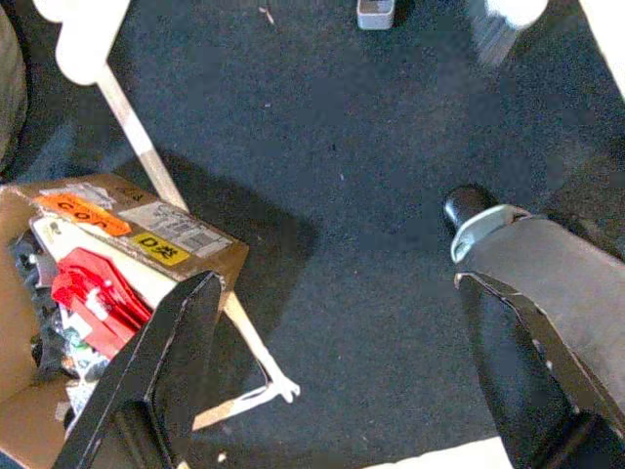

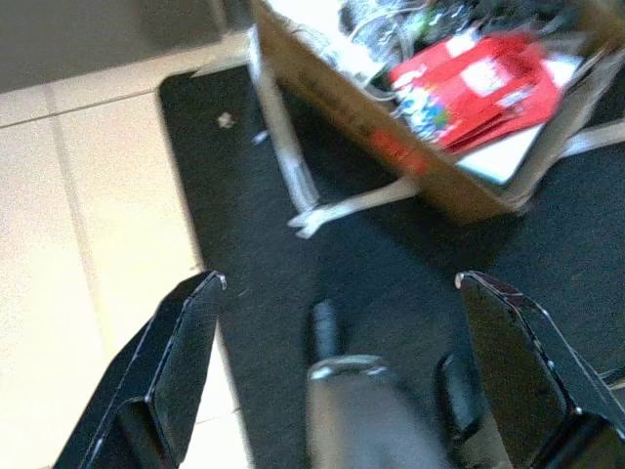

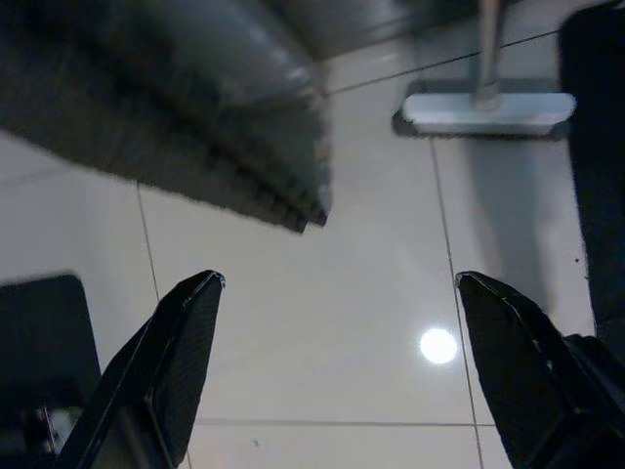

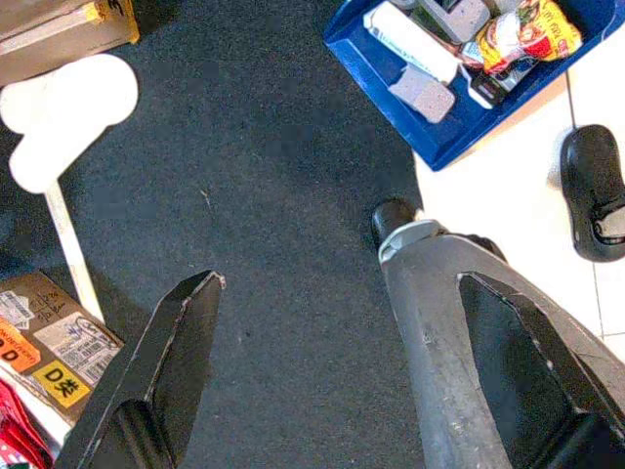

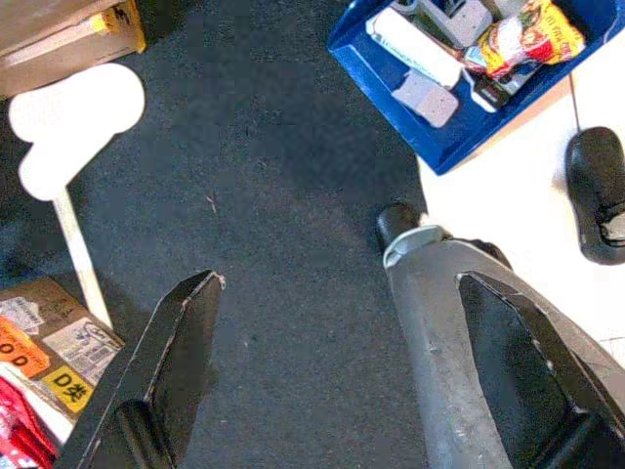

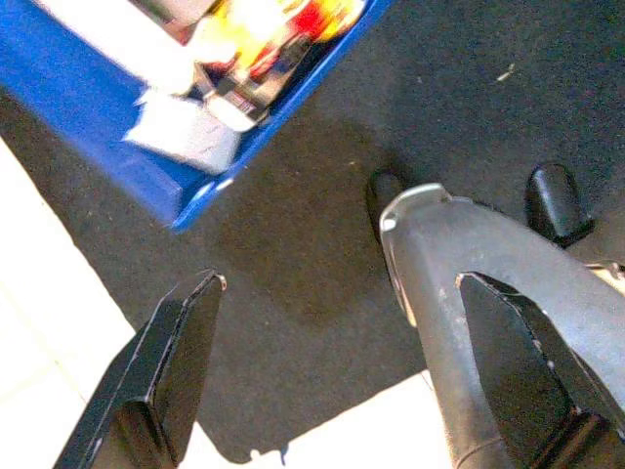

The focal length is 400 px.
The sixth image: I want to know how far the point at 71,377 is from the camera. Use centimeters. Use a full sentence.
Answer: The estimated depth of the point at 71,377 from the camera is 77.7 cm.
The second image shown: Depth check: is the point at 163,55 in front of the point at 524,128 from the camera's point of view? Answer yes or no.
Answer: no
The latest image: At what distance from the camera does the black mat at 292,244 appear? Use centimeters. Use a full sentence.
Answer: The depth of the black mat at 292,244 is 65.6 cm.
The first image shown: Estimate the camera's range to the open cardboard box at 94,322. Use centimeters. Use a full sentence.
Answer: The camera is separated from the open cardboard box at 94,322 by 57.5 cm.
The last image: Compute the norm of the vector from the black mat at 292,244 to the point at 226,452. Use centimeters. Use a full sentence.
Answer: The distance from the black mat at 292,244 to the point at 226,452 is 43.4 cm.
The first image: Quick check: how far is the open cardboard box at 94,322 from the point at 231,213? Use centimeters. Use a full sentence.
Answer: The direct distance between the open cardboard box at 94,322 and the point at 231,213 works out to 25.6 cm.
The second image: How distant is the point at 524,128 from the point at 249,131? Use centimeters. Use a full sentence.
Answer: In the real scene, the point at 249,131 and the point at 524,128 are separated by 41.7 cm, point to point.
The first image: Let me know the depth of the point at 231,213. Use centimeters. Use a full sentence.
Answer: Looking through the camera, the point at 231,213 is about 64.3 cm away.
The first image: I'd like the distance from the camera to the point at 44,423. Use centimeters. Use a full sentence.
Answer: The range from the camera to the point at 44,423 is 69.9 cm.
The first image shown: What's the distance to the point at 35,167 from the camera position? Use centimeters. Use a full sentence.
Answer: The scene depth at the point at 35,167 is 71.2 cm.
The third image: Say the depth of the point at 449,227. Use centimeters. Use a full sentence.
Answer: Seen from the camera, the point at 449,227 lies at a depth of 65.8 cm.
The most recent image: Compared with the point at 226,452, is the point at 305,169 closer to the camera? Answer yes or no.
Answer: yes
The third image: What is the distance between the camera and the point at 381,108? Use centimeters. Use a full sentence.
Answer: Relative to the camera, the point at 381,108 sits at a depth of 67.9 cm.
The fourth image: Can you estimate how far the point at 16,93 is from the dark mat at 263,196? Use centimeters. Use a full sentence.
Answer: The direct distance between the dark mat at 263,196 and the point at 16,93 works out to 45.8 cm.
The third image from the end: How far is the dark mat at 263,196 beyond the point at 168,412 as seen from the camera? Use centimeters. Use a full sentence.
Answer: Along the viewing axis, the dark mat at 263,196 lies beyond the point at 168,412 by 57.8 cm.
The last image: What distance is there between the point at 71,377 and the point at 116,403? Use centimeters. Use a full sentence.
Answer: The actual distance between the point at 71,377 and the point at 116,403 is close to 87.6 cm.
